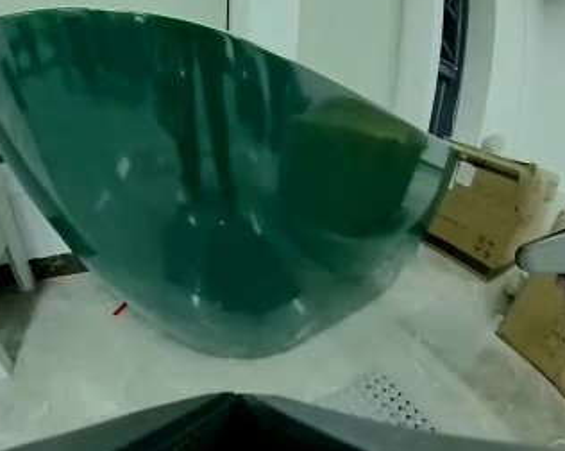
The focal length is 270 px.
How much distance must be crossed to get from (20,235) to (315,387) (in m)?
1.069

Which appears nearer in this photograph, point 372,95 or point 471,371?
point 471,371

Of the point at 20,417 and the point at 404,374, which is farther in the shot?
the point at 404,374

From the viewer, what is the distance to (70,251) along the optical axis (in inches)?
31.19

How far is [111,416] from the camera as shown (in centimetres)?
41.2

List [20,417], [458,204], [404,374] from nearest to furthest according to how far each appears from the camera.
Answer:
1. [20,417]
2. [404,374]
3. [458,204]

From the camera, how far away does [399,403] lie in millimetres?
571

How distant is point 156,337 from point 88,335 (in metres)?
0.204

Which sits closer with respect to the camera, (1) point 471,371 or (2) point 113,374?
(2) point 113,374

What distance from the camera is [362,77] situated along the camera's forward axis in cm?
136.0

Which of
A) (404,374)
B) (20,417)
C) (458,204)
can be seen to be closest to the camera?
(20,417)

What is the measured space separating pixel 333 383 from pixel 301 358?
0.352 feet

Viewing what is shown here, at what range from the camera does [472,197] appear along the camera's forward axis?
1253 mm

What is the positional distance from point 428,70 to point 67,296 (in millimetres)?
1983

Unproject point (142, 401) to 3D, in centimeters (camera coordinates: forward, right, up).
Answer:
(46.5, -29.9, -38.8)

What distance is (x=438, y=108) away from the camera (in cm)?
177.1

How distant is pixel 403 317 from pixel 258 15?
1.167 m

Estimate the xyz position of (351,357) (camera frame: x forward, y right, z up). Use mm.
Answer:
(697, 200, -356)

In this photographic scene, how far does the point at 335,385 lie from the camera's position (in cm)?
60.2

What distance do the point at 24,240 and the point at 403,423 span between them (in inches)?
50.34

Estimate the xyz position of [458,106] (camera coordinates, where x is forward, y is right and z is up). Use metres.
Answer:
(1.696, 1.205, 0.817)

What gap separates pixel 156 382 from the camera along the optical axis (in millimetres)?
520

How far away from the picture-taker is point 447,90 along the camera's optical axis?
1720mm
